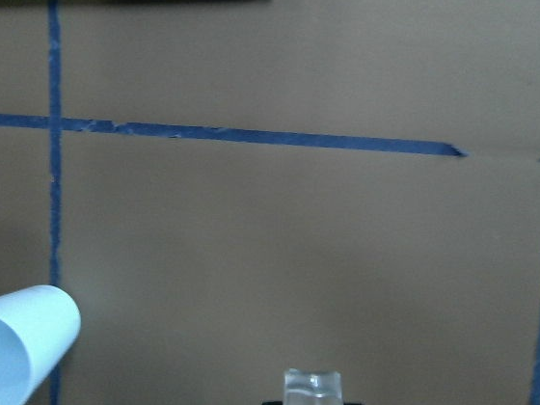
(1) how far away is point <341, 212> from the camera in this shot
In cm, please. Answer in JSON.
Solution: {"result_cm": 34.7}
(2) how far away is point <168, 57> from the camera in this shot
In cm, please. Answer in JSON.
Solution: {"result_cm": 34.2}
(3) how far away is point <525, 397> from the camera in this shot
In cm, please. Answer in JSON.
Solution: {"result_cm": 35.4}
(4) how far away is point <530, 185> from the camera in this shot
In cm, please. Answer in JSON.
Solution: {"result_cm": 33.2}
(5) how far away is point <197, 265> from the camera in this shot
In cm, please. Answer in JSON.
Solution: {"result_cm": 36.3}
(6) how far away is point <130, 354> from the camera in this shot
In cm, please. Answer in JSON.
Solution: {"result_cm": 37.8}
